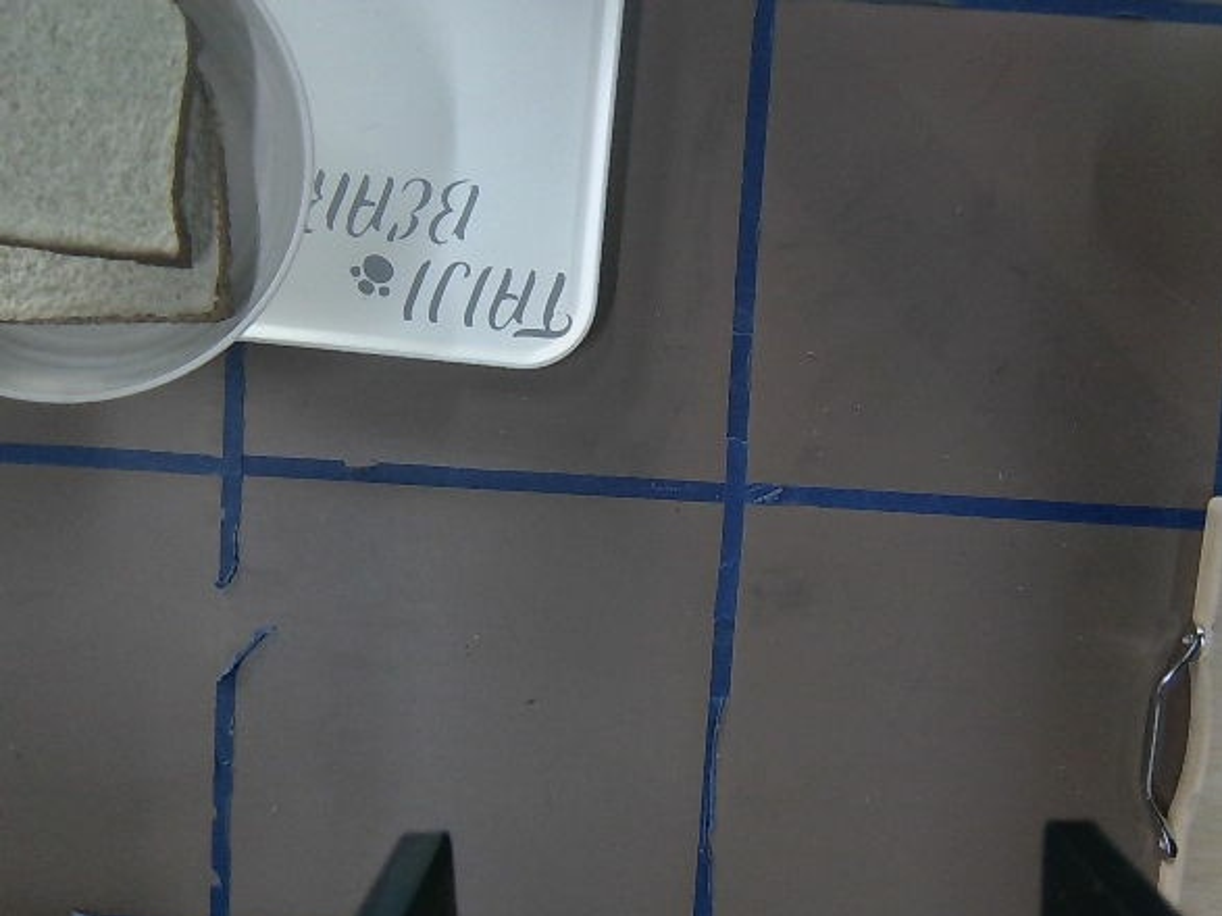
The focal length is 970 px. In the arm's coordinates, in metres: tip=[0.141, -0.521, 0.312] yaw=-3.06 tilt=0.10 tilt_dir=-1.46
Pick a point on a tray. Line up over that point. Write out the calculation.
Tray: pixel (461, 113)
Spot straight below the gripper: (700, 610)
Offset right in the picture ≈ -0.107 m
Offset up in the picture ≈ 0.238 m
Picture right, in the arm's axes = (cos(yaw), sin(yaw)) = (cos(-3.06), sin(-3.06)) = (-0.997, -0.082)
Picture up, in the arm's axes = (-sin(yaw), cos(yaw)) = (0.082, -0.997)
Move = offset right × picture right + offset up × picture up = -0.107 × (-0.997, -0.082) + 0.238 × (0.082, -0.997) = (0.126, -0.229) m
Target = tip + move = (0.141, -0.521) + (0.126, -0.229) = (0.267, -0.750) m
Length of the move = √(0.126² + (-0.229)²) = 0.261 m
Lined up already (within 0.02 m)? 0.261 ≥ 0.02, so no
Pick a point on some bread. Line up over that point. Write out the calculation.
Bread: pixel (94, 71)
Spot straight below the gripper: (700, 610)
Offset right in the picture ≈ -0.214 m
Offset up in the picture ≈ 0.212 m
Picture right, in the arm's axes = (cos(yaw), sin(yaw)) = (cos(-3.06), sin(-3.06)) = (-0.997, -0.082)
Picture up, in the arm's axes = (-sin(yaw), cos(yaw)) = (0.082, -0.997)
Move = offset right × picture right + offset up × picture up = -0.214 × (-0.997, -0.082) + 0.212 × (0.082, -0.997) = (0.231, -0.194) m
Target = tip + move = (0.141, -0.521) + (0.231, -0.194) = (0.372, -0.715) m
Length of the move = √(0.231² + (-0.194)²) = 0.302 m
Lined up already (within 0.02 m)? 0.302 ≥ 0.02, so no
